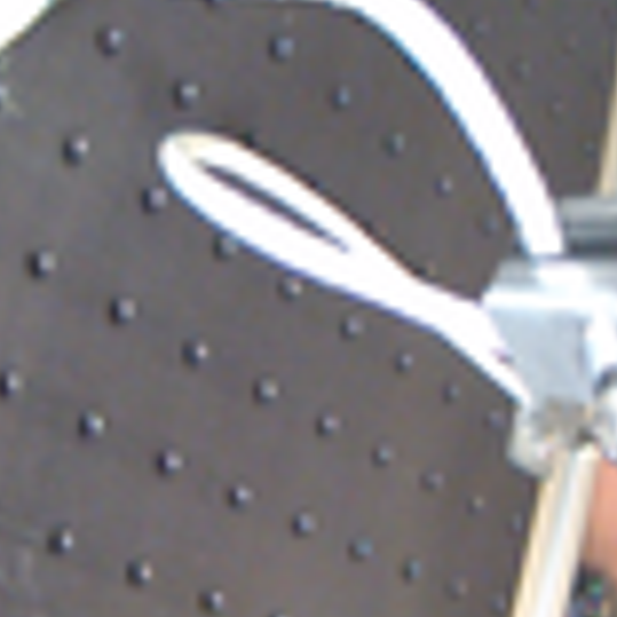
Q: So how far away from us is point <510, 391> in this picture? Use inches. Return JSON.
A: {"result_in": 12.4}
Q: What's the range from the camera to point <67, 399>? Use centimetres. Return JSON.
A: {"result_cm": 21.7}
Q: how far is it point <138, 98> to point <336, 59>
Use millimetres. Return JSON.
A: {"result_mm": 70}
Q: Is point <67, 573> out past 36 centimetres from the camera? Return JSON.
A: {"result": false}
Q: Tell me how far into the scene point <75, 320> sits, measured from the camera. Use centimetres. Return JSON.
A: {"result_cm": 21.7}
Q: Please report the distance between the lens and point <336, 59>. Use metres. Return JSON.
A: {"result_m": 0.264}
